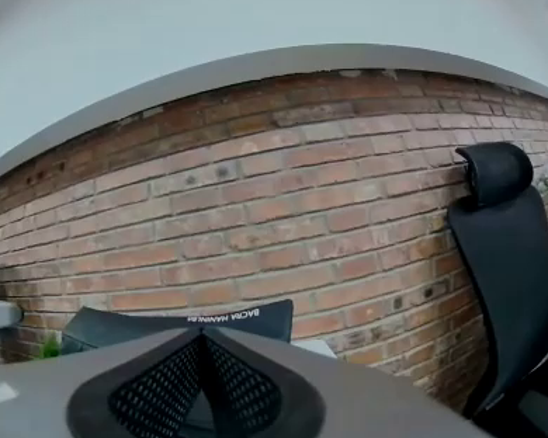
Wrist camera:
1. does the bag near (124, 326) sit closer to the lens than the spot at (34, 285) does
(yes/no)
Yes
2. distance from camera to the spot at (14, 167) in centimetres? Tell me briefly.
From where the picture was taken, the spot at (14, 167) is about 41.8 centimeters away.
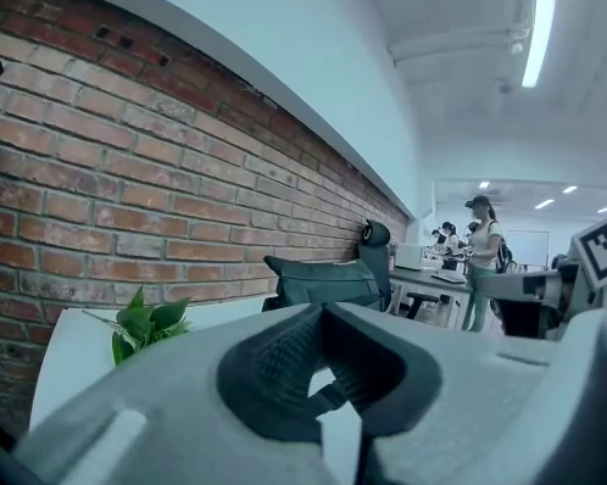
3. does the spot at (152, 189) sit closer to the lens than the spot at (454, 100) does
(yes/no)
Yes
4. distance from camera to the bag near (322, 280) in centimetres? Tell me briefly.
From where the picture was taken, the bag near (322, 280) is about 38.3 centimeters away.
